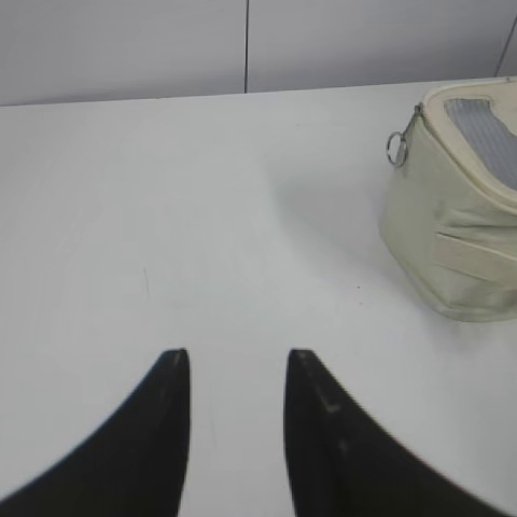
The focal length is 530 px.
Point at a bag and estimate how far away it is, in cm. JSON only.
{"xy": [467, 226], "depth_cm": 38.7}
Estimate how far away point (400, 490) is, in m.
0.068
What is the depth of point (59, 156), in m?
0.646
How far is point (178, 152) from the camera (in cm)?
63.8
